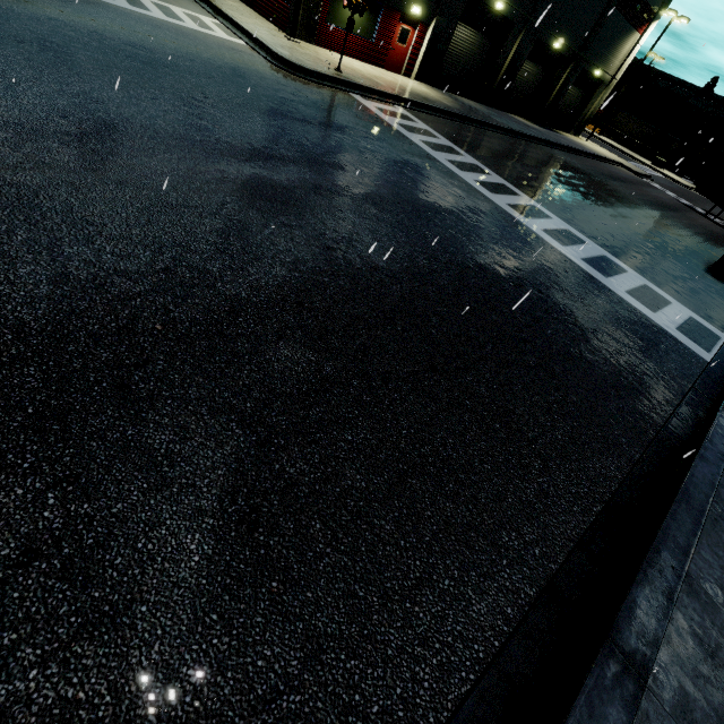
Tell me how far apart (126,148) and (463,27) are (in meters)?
25.0

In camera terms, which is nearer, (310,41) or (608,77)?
(310,41)

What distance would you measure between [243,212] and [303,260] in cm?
131

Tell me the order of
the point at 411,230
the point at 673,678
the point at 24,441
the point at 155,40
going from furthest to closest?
the point at 155,40
the point at 411,230
the point at 673,678
the point at 24,441

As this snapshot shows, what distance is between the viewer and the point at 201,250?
4.53m

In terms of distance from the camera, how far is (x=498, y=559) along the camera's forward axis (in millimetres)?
3111

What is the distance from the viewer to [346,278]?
5.22 meters

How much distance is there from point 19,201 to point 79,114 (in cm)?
285

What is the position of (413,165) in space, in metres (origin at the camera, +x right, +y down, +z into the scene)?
(1.47, -5.59, 10.31)

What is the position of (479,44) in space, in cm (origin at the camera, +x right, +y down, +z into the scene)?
(744, -2016, 2300)

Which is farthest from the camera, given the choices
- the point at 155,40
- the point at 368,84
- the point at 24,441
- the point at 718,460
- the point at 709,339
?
the point at 368,84

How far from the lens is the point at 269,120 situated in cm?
868

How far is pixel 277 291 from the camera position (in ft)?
14.8

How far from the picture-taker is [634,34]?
30.3 meters

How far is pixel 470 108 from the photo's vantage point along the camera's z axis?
21.9 m

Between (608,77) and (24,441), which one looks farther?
(608,77)

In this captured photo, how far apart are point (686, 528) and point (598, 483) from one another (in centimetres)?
82

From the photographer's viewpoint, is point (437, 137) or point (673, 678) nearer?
point (673, 678)

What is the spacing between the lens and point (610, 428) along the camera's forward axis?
4.99m

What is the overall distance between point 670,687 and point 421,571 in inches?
75.2

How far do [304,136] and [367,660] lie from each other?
9.91 meters

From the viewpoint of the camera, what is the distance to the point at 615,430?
5000 mm

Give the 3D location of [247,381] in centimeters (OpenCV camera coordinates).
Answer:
(-109, 19, 345)
